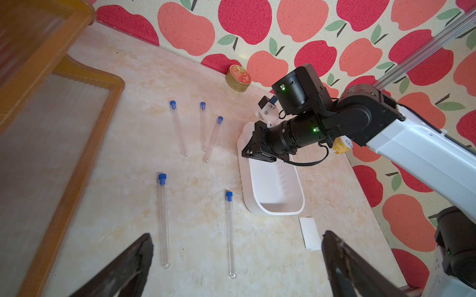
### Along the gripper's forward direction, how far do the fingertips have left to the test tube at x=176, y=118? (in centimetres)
37.3

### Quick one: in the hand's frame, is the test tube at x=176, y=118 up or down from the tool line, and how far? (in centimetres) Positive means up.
-5.4

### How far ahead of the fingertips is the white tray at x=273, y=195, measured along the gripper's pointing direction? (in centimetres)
29.8

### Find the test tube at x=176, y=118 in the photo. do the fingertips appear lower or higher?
lower

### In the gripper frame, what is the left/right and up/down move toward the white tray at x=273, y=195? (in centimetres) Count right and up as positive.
[11.0, -24.2]

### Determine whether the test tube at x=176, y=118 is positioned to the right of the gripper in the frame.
nope

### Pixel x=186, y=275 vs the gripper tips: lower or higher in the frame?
lower

